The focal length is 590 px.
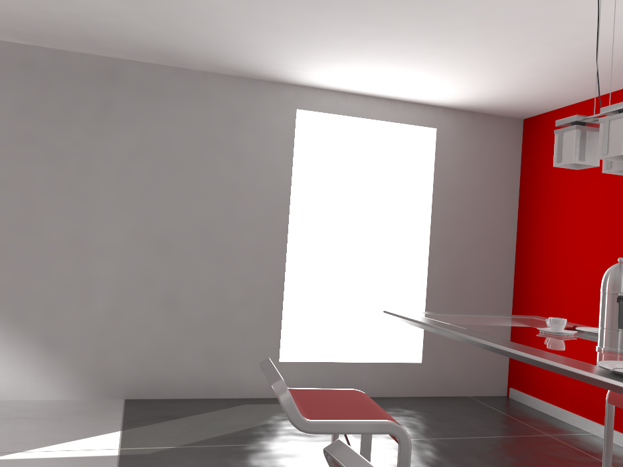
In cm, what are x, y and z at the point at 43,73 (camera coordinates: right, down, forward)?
(-198, -118, 438)

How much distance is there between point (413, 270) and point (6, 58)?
12.3 feet

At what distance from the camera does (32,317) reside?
4356mm

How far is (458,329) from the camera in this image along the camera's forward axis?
206 centimetres

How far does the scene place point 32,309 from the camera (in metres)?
4.36

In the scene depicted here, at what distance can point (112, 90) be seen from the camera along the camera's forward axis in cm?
452

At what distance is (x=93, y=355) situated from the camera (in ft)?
14.7

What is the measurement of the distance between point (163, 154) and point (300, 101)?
3.98ft

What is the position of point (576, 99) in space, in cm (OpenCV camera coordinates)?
(215, -109, 476)

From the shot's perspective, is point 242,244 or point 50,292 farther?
point 242,244

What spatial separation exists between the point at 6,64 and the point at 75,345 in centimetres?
212

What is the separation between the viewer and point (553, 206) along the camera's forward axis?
5.03 meters

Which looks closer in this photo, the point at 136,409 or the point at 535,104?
the point at 136,409

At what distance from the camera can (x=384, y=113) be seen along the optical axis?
514 centimetres

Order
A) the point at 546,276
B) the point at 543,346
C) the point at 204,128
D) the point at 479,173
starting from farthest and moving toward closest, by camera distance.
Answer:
the point at 479,173, the point at 546,276, the point at 204,128, the point at 543,346

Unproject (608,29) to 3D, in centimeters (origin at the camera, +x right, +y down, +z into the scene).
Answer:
(168, -116, 331)

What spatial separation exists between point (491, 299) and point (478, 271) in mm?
298

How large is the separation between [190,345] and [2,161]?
194 centimetres

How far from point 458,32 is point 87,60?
108 inches

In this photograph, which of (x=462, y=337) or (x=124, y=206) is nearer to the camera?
(x=462, y=337)

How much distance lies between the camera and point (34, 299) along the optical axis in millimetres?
4359

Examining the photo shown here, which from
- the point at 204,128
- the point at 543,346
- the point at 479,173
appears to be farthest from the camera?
the point at 479,173

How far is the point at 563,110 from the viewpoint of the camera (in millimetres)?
4995
